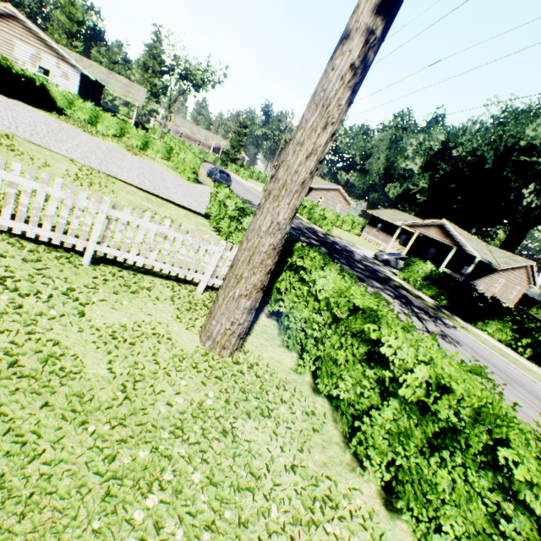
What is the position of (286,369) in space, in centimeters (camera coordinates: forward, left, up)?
(555, -34, -204)

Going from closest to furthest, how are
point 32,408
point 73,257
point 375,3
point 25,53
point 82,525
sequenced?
point 82,525
point 32,408
point 375,3
point 73,257
point 25,53

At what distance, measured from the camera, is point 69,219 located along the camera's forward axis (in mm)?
6762

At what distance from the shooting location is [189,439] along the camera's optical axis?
3404 millimetres

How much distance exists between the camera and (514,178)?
125ft

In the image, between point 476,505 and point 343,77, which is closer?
point 476,505

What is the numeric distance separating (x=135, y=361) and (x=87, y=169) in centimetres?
1025

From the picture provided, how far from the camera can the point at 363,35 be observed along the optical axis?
11.9 ft

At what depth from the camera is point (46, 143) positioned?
444 inches

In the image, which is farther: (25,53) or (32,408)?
(25,53)

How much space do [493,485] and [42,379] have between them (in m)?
5.05

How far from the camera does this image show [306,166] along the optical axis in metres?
4.09

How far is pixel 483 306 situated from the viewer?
17.4 meters

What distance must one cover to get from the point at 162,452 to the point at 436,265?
3959 centimetres

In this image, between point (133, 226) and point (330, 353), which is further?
point (133, 226)

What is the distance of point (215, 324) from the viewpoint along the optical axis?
493 cm

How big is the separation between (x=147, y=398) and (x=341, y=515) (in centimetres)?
283

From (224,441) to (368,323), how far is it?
283 centimetres

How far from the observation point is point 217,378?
452cm

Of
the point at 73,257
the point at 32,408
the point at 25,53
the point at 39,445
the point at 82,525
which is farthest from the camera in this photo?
the point at 25,53

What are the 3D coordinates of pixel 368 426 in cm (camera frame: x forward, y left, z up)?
(412, -149, -237)

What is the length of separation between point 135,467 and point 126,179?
12764mm

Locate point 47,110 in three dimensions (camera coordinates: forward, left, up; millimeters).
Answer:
(19859, 16353, 11760)
